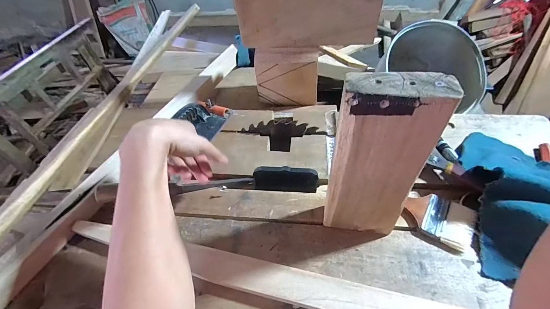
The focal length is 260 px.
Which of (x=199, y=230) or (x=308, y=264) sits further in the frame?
(x=199, y=230)

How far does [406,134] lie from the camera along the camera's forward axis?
0.809 feet

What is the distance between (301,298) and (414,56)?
711 mm

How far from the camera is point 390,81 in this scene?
0.764 ft

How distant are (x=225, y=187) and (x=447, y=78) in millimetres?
355

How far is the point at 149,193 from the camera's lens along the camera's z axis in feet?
0.91

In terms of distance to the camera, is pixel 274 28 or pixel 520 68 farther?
pixel 520 68

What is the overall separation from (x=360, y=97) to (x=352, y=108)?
0.01 metres

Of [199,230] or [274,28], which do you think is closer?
[199,230]

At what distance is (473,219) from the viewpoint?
37.3 cm

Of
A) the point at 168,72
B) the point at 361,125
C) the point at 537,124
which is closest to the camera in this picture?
the point at 361,125

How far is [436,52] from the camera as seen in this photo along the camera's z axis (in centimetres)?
67.1

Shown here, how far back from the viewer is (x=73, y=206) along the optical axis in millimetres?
412

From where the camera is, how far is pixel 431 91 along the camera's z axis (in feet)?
0.72

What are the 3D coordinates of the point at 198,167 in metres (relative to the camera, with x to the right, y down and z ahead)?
(-0.122, 0.021, 0.404)

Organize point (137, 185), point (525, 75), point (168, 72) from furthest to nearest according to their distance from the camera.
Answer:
point (525, 75) → point (168, 72) → point (137, 185)

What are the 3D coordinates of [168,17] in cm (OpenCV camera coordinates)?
(-46.9, -60.2, 112.8)

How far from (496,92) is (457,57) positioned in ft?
6.02

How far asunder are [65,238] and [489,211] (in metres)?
0.63

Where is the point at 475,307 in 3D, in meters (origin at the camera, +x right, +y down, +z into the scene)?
(0.247, 0.188, 0.314)

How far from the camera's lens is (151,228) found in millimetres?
270

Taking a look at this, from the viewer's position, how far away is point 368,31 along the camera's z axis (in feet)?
1.65

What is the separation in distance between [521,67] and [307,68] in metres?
2.14
